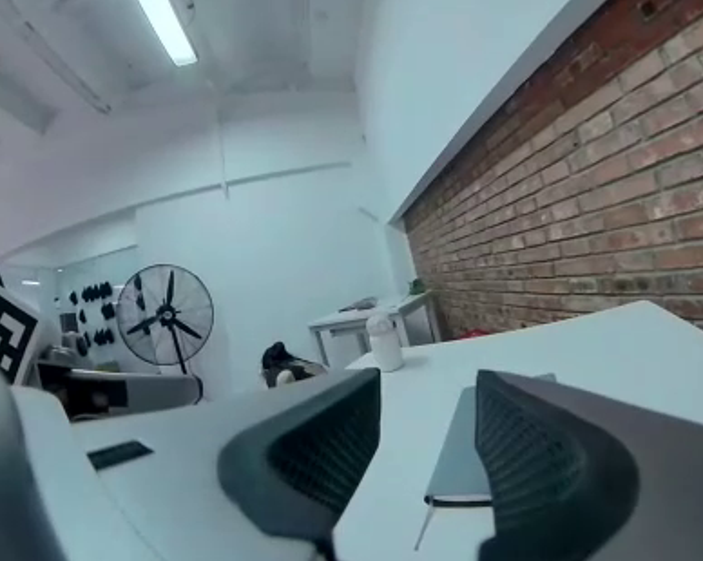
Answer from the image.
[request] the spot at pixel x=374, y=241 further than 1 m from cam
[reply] Yes.
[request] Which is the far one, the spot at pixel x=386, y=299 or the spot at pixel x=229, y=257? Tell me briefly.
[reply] The spot at pixel x=229, y=257 is further away.
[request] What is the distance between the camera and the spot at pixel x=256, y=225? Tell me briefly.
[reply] Roughly 2.60 m.
